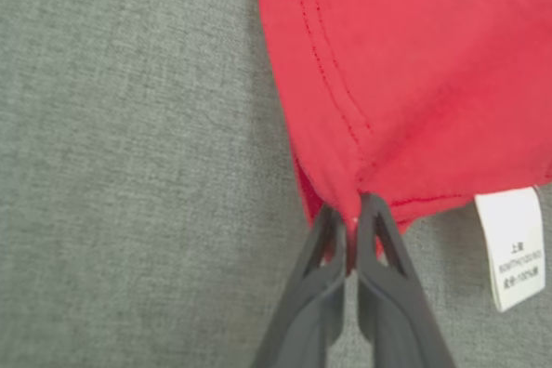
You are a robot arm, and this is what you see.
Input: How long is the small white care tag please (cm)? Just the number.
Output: 3.0
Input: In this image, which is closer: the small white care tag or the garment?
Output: small white care tag
